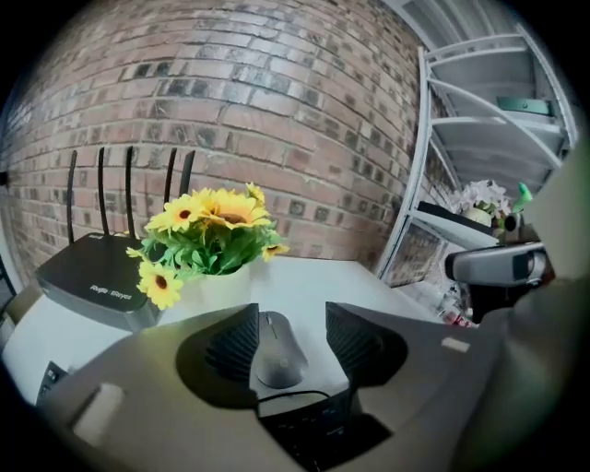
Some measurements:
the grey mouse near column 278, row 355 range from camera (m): 0.127
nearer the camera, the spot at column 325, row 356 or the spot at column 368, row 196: spot at column 325, row 356
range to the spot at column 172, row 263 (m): 0.109
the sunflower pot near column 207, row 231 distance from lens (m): 0.136
